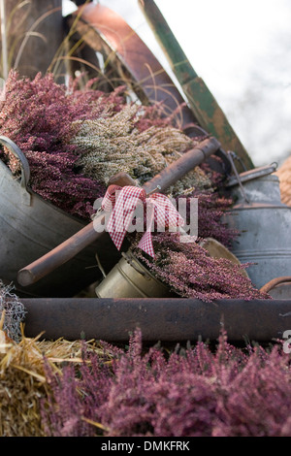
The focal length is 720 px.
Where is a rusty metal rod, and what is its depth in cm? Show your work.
Position in the image: (93, 234)
Opposite edges: (19, 282), (217, 141)
Span in the image = √((217 - 19)² + (282 - 141)²) = 243 px
Actual span ≈ 45.4 cm
Distance = focal length · actual span / span in the image = 720 · 45.4 / 243 = 134.5 cm
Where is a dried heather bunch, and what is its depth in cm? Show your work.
Position in the image: (196, 271)
Opposite edges: (133, 244), (265, 298)
Span in the image = √((265 - 133)² + (298 - 244)²) = 143 px
Actual span ≈ 26.6 cm
Distance = focal length · actual span / span in the image = 720 · 26.6 / 143 = 133.9 cm
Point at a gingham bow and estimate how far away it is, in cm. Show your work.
Position in the image: (128, 210)
Opposite edges: (101, 206), (183, 222)
Span in the image = √((183 - 101)² + (222 - 206)²) = 84 px
Actual span ≈ 15.9 cm
Distance = focal length · actual span / span in the image = 720 · 15.9 / 84 = 136.3 cm
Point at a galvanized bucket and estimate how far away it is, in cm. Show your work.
Position in the image: (131, 281)
Opposite edges: (104, 278), (175, 295)
Span in the image = √((175 - 104)² + (295 - 278)²) = 73 px
Actual span ≈ 14.0 cm
Distance = focal length · actual span / span in the image = 720 · 14.0 / 73 = 138.1 cm
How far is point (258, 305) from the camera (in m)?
1.308
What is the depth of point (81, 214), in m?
1.467
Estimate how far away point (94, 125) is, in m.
1.578
